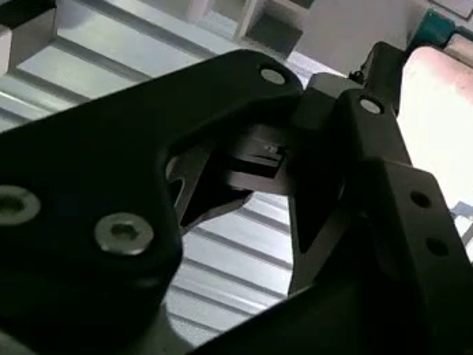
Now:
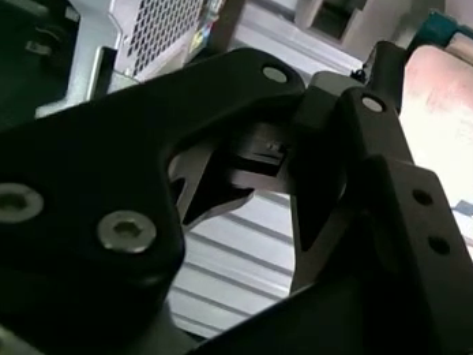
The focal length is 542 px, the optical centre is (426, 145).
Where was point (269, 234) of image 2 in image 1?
hidden
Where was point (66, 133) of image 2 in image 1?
on the gripper
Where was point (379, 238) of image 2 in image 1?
on the gripper
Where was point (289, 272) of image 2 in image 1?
hidden
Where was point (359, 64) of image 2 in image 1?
[214, 16]
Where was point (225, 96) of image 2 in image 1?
on the gripper
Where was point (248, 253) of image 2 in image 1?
hidden
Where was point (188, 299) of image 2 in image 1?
hidden
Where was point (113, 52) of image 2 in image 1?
out of view
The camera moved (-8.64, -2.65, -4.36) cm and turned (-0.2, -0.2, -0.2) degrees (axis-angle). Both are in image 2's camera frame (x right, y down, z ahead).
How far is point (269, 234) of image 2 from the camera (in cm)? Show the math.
Same point in image 1: hidden, so can't triangulate
Estimated depth ≈ 48.5 cm
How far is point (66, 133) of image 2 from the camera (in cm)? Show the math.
Same point in image 1: it moves with the camera, so can't triangulate
Estimated depth ≈ 7.4 cm
